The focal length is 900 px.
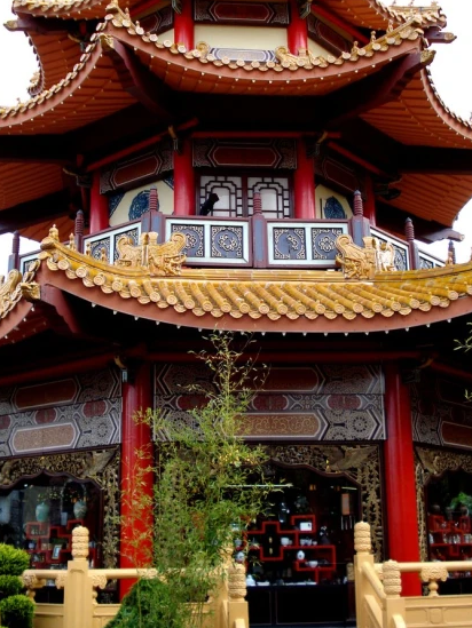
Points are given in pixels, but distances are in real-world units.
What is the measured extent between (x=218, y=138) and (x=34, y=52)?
3.92 m

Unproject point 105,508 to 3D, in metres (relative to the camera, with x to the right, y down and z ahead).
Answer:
(-1.46, 2.19, 10.20)

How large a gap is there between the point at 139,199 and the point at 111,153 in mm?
819

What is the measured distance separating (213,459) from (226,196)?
5.52 metres

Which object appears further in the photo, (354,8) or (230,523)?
(354,8)

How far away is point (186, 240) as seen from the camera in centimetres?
1085

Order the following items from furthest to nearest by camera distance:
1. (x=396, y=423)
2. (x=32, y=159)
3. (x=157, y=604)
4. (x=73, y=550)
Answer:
1. (x=32, y=159)
2. (x=396, y=423)
3. (x=73, y=550)
4. (x=157, y=604)

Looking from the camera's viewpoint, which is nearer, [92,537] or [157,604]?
[157,604]

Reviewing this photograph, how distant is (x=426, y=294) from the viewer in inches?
380

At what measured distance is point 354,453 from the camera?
410 inches

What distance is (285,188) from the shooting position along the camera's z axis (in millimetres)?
12174

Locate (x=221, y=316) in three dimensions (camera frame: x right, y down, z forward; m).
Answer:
(-0.15, 0.02, 9.22)

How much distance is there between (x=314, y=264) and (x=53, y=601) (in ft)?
19.7

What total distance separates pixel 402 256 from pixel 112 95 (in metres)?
4.38

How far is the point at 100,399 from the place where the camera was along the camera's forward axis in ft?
34.7

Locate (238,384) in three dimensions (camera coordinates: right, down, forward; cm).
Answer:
(3, 81, 1033)

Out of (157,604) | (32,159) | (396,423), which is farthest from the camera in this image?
(32,159)

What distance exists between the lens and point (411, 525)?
10.1m

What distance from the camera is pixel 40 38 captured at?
13.6 metres

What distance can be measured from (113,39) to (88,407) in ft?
14.0

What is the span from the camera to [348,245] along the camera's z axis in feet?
36.0

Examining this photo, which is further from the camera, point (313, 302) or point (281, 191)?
point (281, 191)

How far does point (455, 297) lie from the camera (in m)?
9.23
